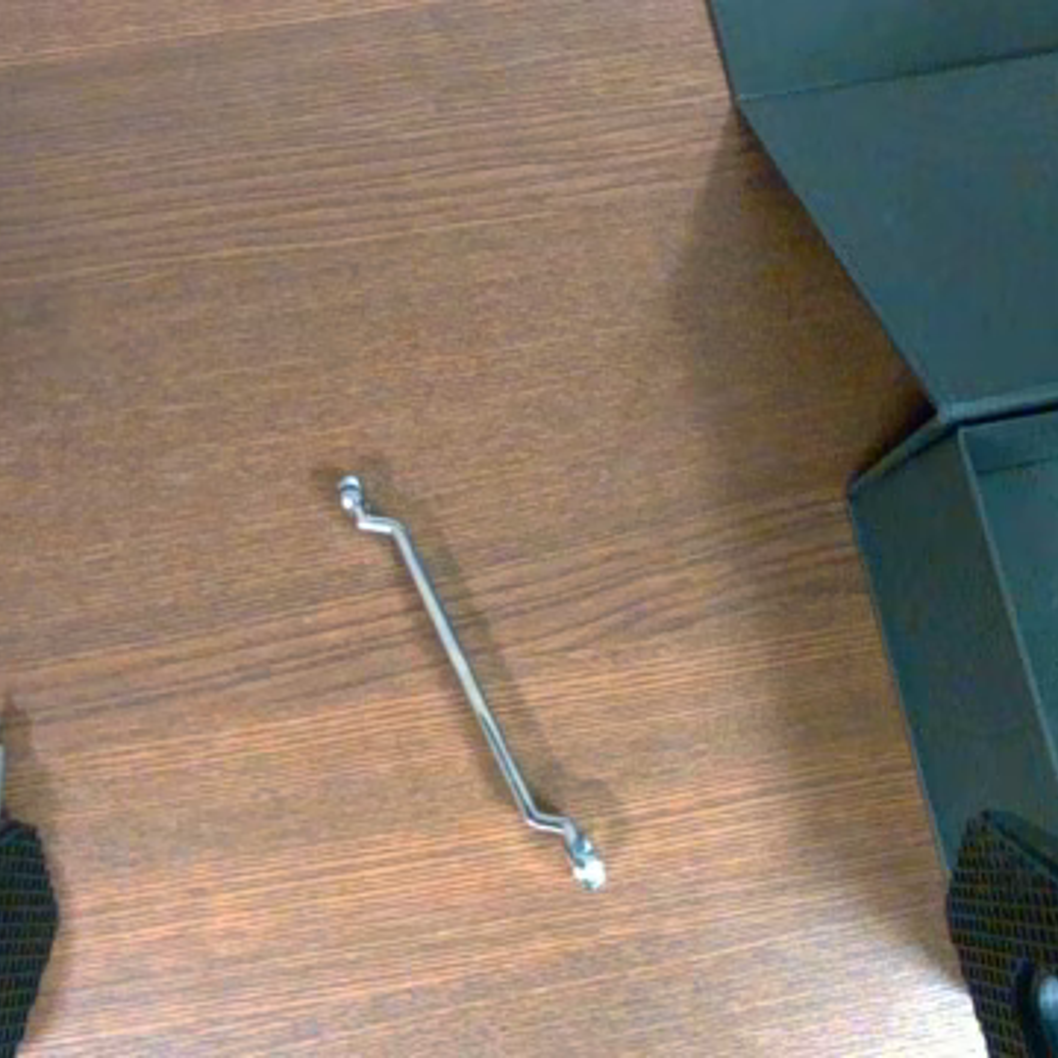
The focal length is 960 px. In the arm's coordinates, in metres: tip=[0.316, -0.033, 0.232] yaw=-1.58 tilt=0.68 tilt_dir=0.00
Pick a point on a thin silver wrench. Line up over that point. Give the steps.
Thin silver wrench: pixel (553, 824)
Spot straight below the gripper: (507, 786)
Error right in the picture ≈ 0.015 m
Error up in the picture ≈ -0.013 m
Picture right, in the arm's axes = (cos(yaw), sin(yaw)) = (cos(-1.58), sin(-1.58)) = (-0.009, -1.000)
Picture up, in the arm's axes = (-sin(yaw), cos(yaw)) = (1.000, -0.009)
Move = error right * picture right + error up * picture up = 0.015 * (-0.009, -1.000) + (-0.013) * (1.000, -0.009) = (-0.013, -0.015) m
Goal = tip + move = (0.316, -0.033) + (-0.013, -0.015) = (0.303, -0.048) m
Distance to move = sqrt((-0.013)^2 + (-0.015)^2) = 0.01985 m
Lined up before the move (within 0.02 m)? 0.01985 < 0.02, so yes
